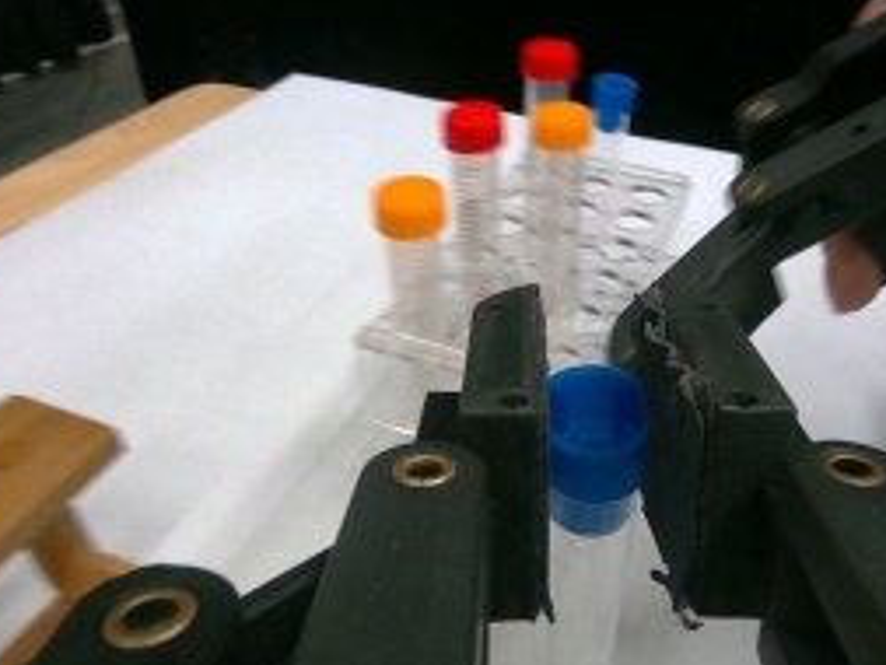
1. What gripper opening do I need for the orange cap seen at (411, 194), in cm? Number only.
1.9
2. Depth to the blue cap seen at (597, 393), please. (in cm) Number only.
9.5
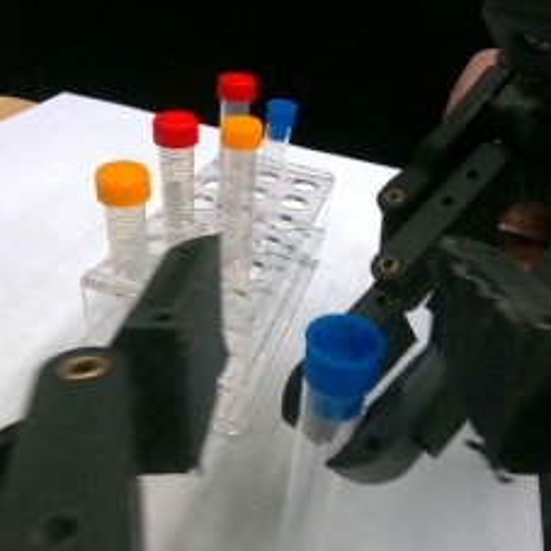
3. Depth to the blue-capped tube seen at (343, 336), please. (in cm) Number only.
11.3
